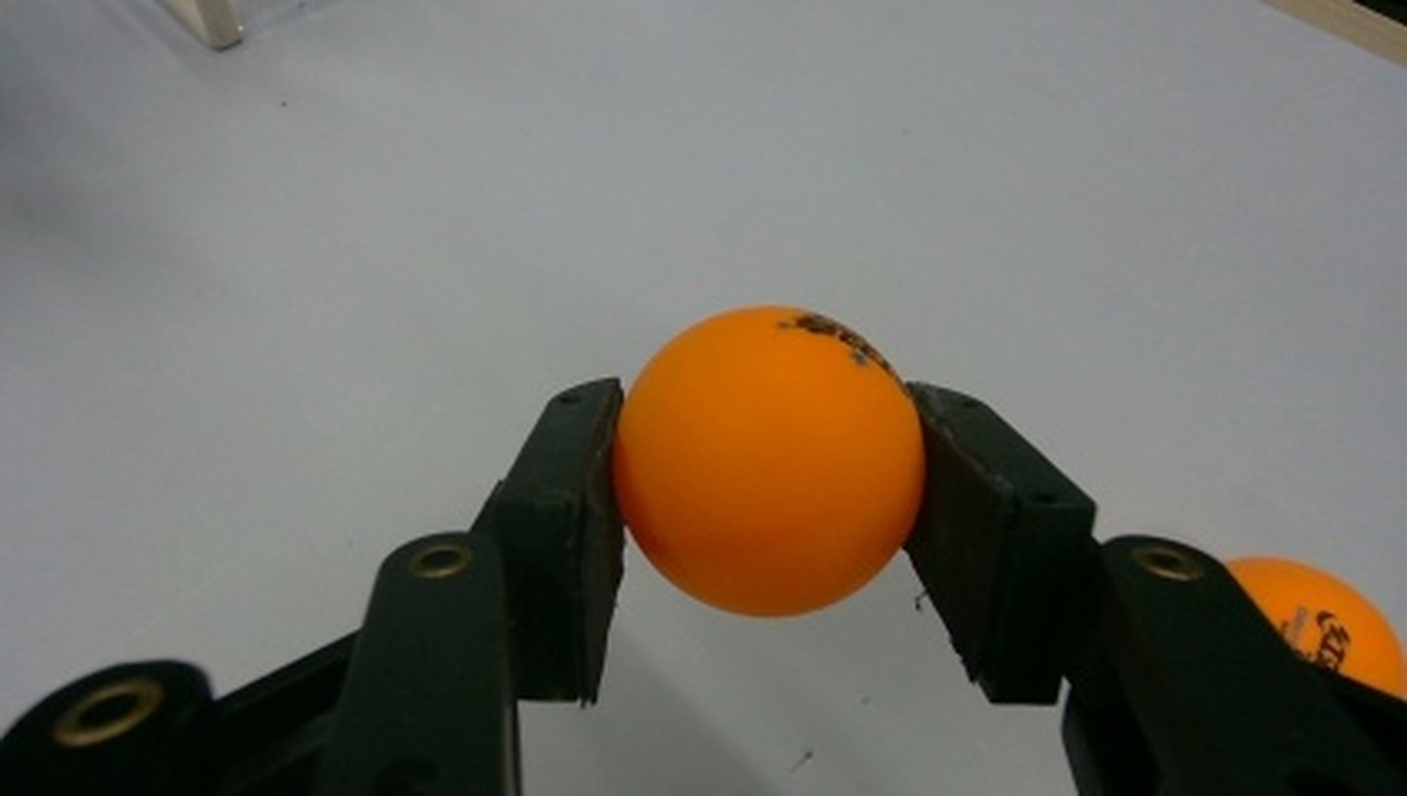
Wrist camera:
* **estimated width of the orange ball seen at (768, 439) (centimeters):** 3.2
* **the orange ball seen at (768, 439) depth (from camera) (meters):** 0.067
